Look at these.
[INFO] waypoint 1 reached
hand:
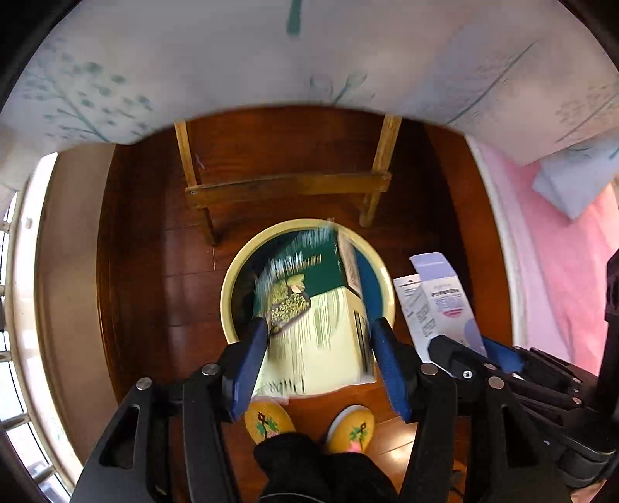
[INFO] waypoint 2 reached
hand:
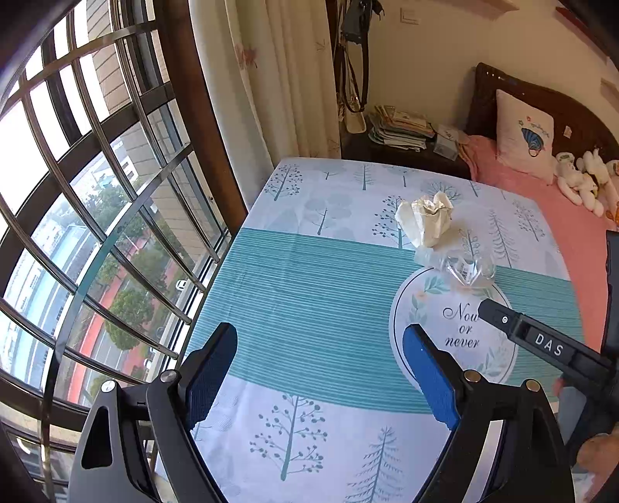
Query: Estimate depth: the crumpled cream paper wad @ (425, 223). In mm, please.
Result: around 343 mm
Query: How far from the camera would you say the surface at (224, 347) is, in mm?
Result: around 98 mm
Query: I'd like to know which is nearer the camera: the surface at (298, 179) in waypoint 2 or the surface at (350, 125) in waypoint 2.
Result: the surface at (298, 179) in waypoint 2
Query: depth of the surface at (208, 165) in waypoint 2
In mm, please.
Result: around 669 mm
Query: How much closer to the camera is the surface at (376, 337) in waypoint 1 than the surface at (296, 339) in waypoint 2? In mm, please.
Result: 180 mm
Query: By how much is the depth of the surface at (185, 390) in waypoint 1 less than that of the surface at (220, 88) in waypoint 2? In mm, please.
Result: 368 mm
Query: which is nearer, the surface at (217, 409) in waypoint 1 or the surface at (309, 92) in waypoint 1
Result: the surface at (217, 409) in waypoint 1
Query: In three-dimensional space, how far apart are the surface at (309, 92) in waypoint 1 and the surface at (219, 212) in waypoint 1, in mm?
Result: around 520 mm
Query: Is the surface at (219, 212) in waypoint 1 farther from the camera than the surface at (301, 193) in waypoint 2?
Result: yes
